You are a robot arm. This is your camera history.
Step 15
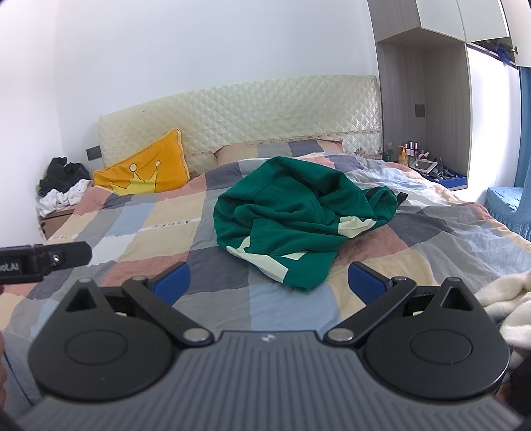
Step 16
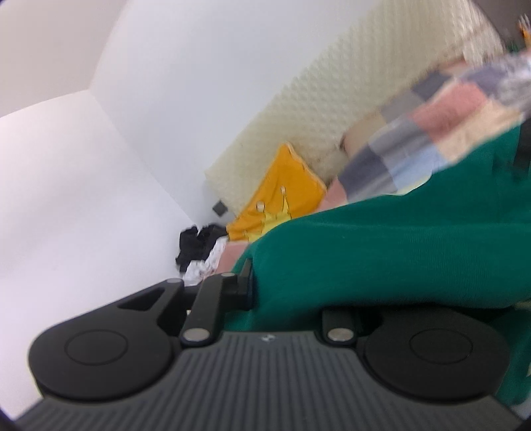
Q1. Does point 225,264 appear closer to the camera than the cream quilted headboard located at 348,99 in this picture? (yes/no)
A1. no

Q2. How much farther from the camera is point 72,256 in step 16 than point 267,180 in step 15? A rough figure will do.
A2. 0.4 m

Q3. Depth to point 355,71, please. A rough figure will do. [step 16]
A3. 0.9 m

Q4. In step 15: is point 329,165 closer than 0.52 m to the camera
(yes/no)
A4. no

